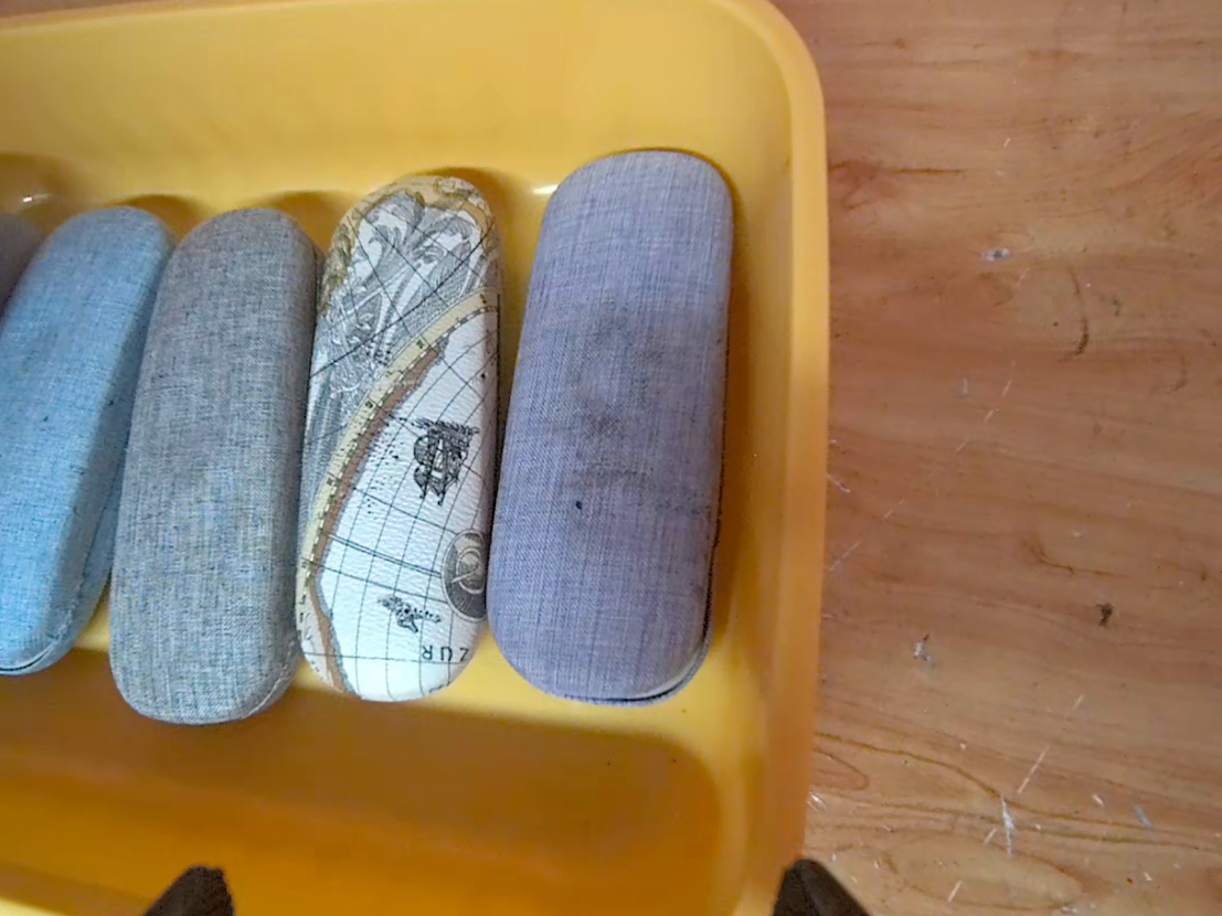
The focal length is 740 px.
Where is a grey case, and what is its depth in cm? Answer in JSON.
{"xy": [604, 536], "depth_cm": 19.8}
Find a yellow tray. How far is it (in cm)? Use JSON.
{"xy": [500, 863], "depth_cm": 21.4}
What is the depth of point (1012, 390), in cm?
22.1
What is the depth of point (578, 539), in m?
0.199
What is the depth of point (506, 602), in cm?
20.4
